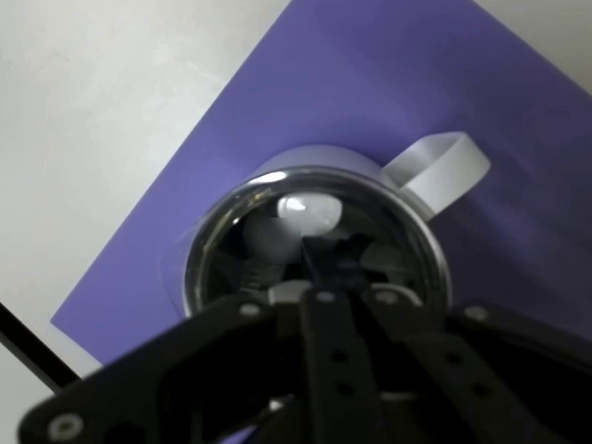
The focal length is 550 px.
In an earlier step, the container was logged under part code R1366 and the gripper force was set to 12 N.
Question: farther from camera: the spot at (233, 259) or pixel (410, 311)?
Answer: spot at (233, 259)

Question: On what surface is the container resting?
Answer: A flat purple sheet

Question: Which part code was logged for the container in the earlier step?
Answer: The part code logged for the container was R1366.

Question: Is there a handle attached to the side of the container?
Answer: Yes, a handle is attached to the side of the container.

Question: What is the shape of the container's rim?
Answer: Round

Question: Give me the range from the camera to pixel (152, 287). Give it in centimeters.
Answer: 28.7

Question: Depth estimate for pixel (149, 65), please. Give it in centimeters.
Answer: 26.2

